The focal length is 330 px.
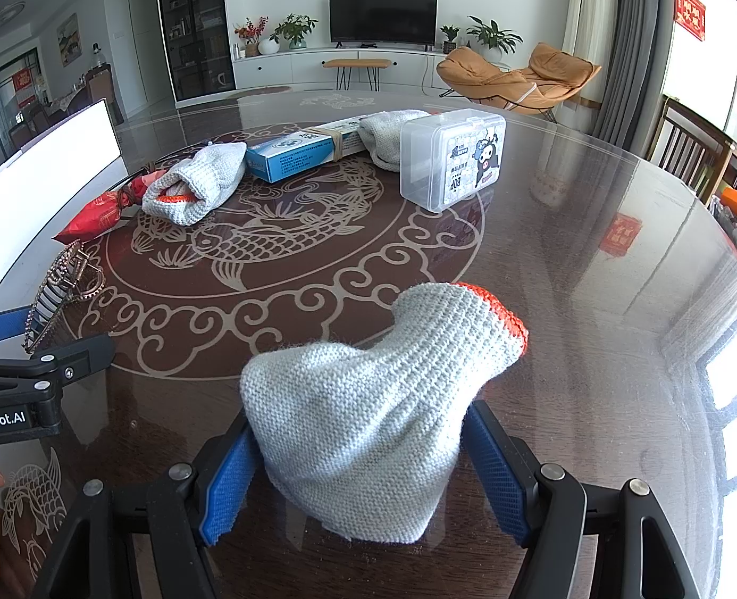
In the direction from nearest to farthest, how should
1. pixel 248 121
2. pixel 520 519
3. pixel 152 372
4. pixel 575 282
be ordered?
pixel 520 519 < pixel 152 372 < pixel 575 282 < pixel 248 121

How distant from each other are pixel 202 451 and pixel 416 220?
0.179 metres

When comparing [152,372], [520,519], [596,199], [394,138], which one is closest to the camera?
[520,519]

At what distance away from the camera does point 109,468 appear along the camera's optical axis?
97mm

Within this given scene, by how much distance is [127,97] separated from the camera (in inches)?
109.57

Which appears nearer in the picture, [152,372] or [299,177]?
[152,372]

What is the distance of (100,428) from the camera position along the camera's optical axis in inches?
4.27

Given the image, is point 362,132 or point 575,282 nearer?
point 575,282

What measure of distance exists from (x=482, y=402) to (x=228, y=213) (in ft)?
0.676

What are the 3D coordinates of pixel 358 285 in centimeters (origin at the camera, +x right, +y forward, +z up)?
(-0.5, 16.8, 0.7)

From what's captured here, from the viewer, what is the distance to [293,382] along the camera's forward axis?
3.43 inches

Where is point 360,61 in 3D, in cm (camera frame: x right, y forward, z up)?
(-4.9, 206.2, 185.8)

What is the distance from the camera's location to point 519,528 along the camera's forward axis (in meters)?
0.058

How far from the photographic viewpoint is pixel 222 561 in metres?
0.080

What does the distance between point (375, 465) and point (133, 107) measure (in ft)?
16.362

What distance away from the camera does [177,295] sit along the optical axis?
16.4 centimetres

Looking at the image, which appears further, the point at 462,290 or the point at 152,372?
the point at 152,372

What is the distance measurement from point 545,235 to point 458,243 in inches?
2.86

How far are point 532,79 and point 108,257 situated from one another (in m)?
2.157

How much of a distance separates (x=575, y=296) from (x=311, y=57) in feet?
9.666

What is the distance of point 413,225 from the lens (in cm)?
20.4

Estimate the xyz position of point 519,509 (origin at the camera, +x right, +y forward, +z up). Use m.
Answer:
(0.037, 0.060, -0.049)

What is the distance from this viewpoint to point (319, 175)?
9.87 inches
